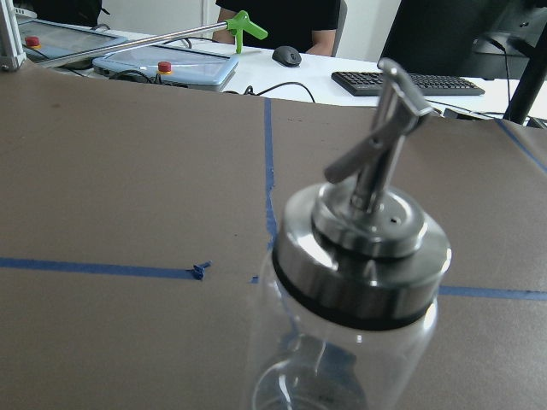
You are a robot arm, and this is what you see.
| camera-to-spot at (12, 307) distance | 27 centimetres |
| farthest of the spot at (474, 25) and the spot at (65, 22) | The spot at (65, 22) |
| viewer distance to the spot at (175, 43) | 110 centimetres |
